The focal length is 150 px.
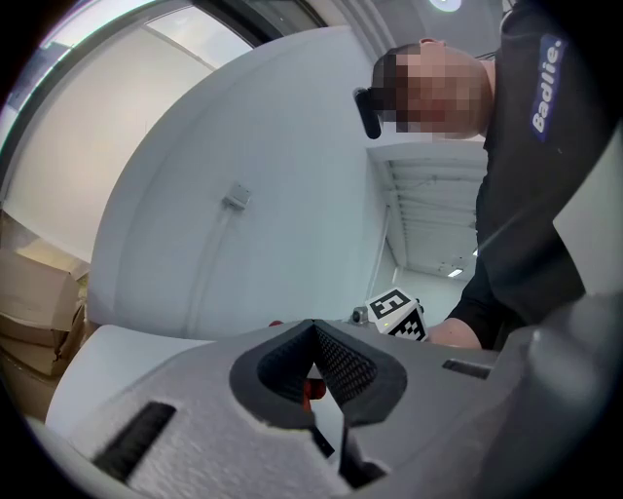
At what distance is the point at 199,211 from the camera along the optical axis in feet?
1.291

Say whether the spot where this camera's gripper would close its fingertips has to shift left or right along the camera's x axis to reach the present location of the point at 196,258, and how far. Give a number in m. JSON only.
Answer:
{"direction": "left", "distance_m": 0.382}

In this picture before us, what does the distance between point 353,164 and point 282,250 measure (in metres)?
1.001

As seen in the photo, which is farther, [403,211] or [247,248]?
[403,211]

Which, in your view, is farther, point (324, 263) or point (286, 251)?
point (324, 263)

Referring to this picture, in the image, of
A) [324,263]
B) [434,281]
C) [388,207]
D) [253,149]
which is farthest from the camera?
[434,281]

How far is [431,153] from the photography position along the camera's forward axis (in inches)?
38.60

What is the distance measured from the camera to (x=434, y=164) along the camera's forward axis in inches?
49.71

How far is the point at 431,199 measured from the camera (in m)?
1.743

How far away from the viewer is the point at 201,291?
1.387ft

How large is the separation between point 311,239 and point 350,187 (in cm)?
63.0

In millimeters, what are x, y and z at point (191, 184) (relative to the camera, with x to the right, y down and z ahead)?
(-373, -196, 357)

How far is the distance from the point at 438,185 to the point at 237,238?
2296 millimetres

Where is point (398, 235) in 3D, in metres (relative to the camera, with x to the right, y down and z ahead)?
(1.842, -0.272, 2.862)

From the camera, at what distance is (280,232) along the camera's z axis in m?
0.663

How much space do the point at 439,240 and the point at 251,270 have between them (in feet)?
11.354

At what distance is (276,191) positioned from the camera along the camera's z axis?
24.23 inches

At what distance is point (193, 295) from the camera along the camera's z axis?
15.66 inches

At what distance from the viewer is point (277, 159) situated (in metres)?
0.593

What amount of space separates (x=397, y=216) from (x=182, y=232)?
280.8 centimetres

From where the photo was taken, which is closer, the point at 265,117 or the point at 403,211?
the point at 265,117

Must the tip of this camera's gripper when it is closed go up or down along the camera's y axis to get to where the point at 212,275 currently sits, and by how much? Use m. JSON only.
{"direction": "down", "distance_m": 0.041}

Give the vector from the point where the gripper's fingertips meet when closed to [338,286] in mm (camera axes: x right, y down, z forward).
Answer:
(203, 253, 1042)

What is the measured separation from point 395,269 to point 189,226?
5046mm

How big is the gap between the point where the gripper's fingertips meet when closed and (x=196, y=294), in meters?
0.507

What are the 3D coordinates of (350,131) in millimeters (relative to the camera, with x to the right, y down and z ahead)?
(339, -1024, 1063)

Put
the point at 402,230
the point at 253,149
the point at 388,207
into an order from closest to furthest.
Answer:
the point at 253,149, the point at 388,207, the point at 402,230
